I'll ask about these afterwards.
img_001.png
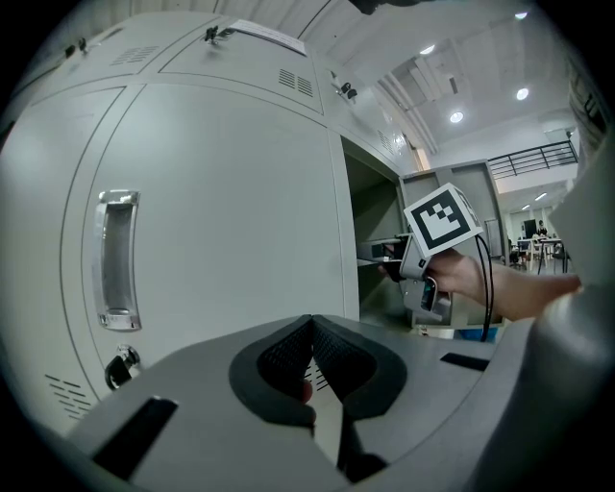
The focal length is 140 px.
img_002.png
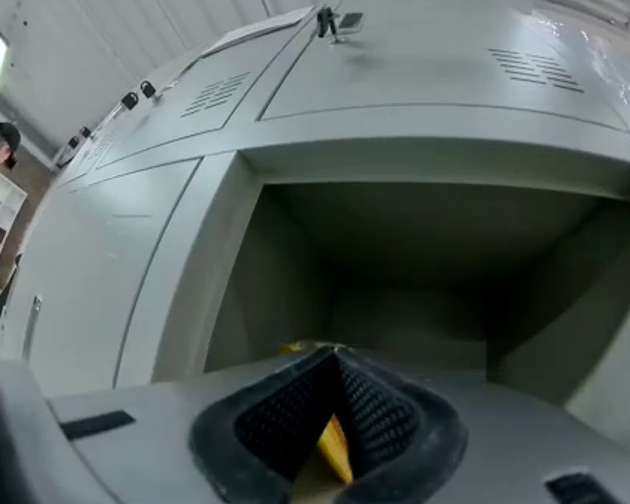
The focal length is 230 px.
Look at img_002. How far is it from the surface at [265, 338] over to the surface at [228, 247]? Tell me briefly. Best guess: 136 mm.
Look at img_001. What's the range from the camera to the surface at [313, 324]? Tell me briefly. I'd estimate 97 mm.
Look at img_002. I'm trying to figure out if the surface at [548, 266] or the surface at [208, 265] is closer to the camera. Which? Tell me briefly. The surface at [208, 265] is in front.
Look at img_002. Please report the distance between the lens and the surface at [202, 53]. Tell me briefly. Estimated at 290 mm.
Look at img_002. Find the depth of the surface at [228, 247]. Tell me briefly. Around 123 mm.
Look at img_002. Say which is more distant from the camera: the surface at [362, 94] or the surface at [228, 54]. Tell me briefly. I'd go with the surface at [228, 54].
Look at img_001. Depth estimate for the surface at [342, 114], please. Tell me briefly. Roughly 223 mm from the viewpoint.
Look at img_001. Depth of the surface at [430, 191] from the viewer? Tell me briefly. It's about 301 mm away.
